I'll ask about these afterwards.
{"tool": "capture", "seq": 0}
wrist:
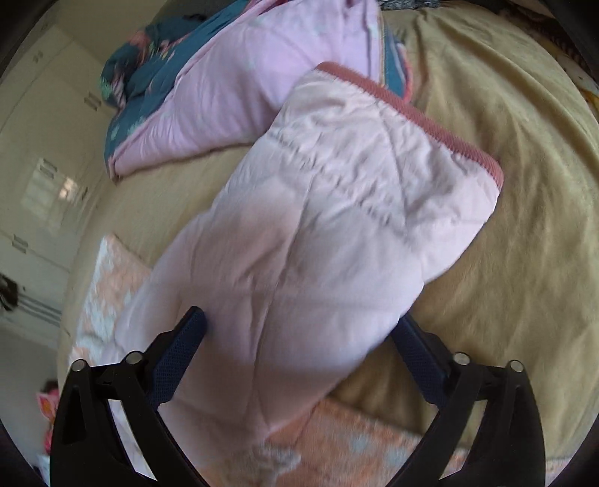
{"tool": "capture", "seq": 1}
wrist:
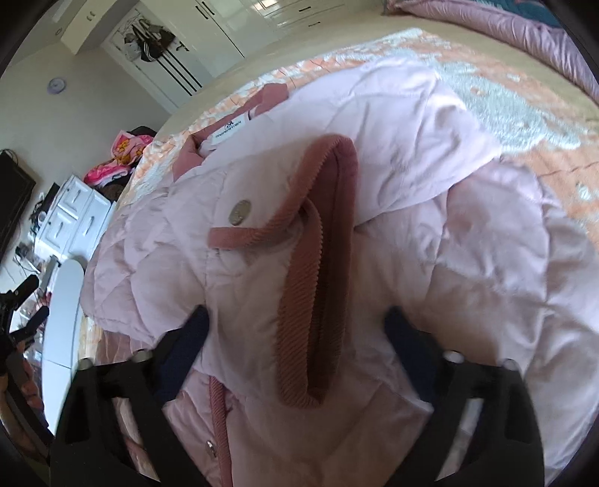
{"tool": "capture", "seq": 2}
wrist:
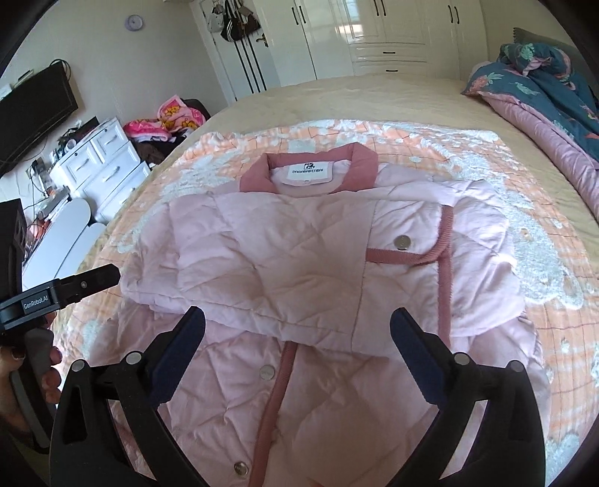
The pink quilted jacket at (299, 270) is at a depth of 198 mm.
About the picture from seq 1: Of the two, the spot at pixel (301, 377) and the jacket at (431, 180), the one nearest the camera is the spot at pixel (301, 377).
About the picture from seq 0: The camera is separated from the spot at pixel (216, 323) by 118 mm.
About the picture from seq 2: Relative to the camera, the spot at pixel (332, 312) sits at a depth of 173 mm.
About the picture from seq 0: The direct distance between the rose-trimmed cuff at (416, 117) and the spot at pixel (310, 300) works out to 120 mm.
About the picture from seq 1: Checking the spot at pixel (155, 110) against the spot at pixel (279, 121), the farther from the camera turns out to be the spot at pixel (155, 110).
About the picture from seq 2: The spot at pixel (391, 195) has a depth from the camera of 242 mm.
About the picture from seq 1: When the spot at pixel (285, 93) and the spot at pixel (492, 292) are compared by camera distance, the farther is the spot at pixel (285, 93).
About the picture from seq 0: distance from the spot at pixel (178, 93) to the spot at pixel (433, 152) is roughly 296 mm
